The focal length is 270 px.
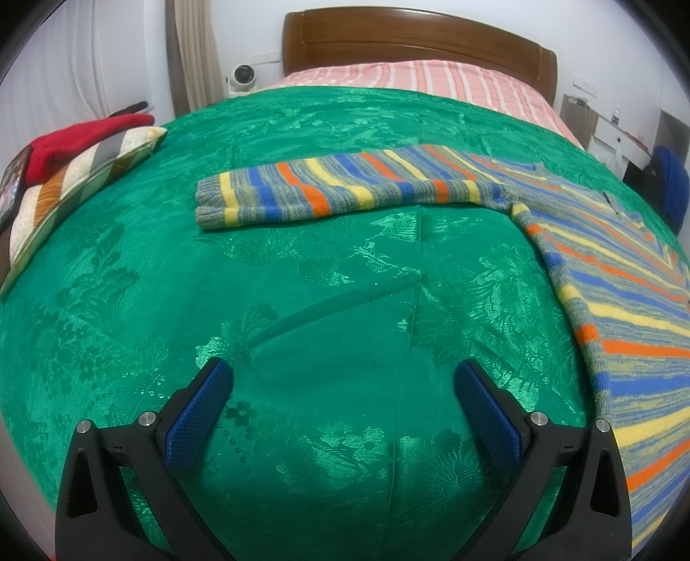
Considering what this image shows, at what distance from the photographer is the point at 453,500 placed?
0.198 feet

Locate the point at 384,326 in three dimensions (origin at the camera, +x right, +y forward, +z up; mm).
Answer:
(17, 108, -16)

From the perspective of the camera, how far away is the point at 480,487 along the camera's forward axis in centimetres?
6.2

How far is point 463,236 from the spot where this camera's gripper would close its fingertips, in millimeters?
102

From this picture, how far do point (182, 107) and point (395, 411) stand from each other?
2.398 metres

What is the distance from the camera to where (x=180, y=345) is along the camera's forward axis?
0.323 feet

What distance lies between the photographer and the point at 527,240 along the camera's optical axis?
6.02 inches

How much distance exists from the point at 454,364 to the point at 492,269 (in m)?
0.068

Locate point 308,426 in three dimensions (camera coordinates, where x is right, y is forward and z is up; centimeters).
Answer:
(-1.2, 8.1, -4.7)

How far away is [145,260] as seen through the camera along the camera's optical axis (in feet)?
0.443

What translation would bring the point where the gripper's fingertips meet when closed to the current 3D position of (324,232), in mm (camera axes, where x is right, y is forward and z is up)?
(-10, 20, 65)

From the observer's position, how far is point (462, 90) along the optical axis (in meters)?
0.951

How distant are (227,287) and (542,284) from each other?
17.3cm

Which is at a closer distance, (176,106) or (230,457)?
(230,457)

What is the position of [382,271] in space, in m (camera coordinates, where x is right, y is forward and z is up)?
(0.019, 0.129, 0.007)

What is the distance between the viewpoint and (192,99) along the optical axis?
1459 millimetres

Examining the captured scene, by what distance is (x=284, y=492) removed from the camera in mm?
65

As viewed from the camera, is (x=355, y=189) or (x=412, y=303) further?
(x=355, y=189)

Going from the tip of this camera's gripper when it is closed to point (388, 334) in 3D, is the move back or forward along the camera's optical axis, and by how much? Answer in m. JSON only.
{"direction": "back", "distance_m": 0.025}

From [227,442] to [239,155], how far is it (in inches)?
10.84

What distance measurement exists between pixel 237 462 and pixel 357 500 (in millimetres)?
41

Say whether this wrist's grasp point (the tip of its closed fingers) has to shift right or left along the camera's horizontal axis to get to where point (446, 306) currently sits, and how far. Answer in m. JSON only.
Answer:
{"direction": "right", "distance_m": 0.047}

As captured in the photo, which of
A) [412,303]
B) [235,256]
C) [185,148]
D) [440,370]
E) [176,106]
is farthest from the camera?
[176,106]

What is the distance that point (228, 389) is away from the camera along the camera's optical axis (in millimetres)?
88

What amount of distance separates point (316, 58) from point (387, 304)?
1905 mm

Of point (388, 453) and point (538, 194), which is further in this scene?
point (538, 194)

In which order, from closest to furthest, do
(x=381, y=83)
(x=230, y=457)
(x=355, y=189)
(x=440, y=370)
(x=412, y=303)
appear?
(x=230, y=457), (x=440, y=370), (x=412, y=303), (x=355, y=189), (x=381, y=83)
